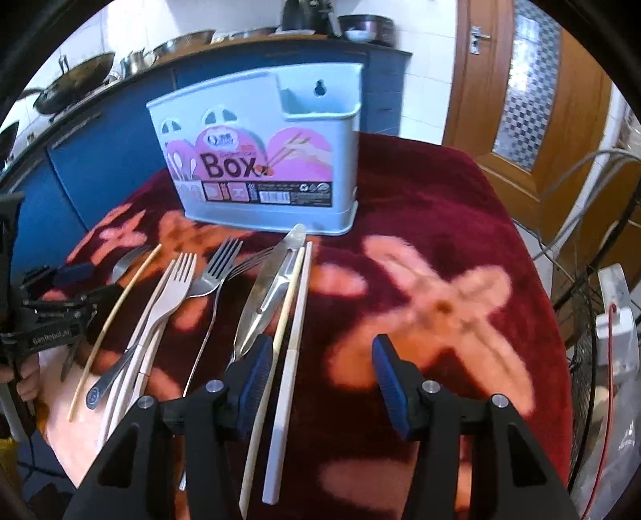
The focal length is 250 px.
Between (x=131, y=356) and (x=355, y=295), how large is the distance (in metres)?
0.165

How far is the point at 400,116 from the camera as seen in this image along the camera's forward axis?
1.249 metres

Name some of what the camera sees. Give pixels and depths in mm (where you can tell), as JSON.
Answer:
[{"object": "wooden door", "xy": [529, 92]}, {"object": "steel knife", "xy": [269, 280], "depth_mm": 167}, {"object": "white chopstick", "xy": [295, 340], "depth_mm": 139}, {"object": "white fork", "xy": [172, 292], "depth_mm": 158}, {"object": "thin wooden chopstick", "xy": [283, 324], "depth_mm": 147}]

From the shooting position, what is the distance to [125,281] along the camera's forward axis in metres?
0.178

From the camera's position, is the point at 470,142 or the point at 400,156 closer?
the point at 400,156

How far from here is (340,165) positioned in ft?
0.550

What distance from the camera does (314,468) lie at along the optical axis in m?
0.096

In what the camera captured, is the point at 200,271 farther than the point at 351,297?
Yes

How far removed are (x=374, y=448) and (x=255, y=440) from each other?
0.201ft

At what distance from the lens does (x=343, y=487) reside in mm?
88

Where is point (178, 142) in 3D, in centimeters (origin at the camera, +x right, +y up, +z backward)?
(-12.6, 12.0, -16.5)

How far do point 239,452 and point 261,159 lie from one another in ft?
0.638

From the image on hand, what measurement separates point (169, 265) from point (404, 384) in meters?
0.200

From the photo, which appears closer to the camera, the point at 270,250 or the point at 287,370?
the point at 287,370

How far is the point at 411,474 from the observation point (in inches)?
3.51

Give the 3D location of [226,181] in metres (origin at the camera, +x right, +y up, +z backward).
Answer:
(-0.083, 0.084, -0.191)

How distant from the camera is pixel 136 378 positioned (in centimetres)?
11.9

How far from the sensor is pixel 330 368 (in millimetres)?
132
